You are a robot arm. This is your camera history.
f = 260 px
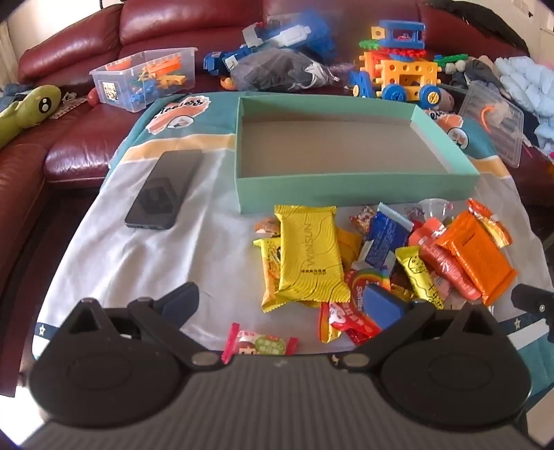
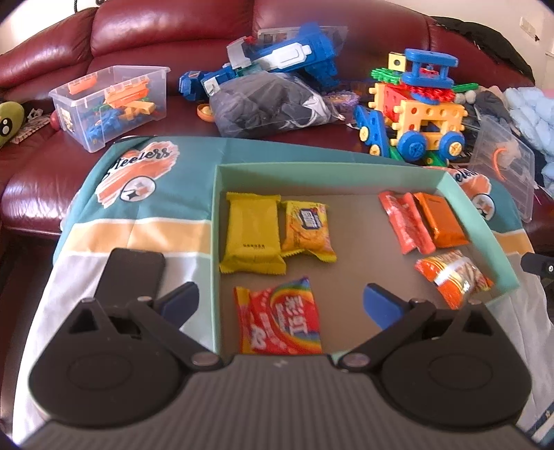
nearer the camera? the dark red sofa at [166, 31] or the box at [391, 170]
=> box
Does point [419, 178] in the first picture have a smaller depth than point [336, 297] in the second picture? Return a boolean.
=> False
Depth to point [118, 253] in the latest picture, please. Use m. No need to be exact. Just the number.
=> 0.27
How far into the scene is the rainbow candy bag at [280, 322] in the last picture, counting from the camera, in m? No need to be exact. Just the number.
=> 0.22
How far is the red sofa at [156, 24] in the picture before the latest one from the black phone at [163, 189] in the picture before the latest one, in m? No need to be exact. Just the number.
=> 1.05
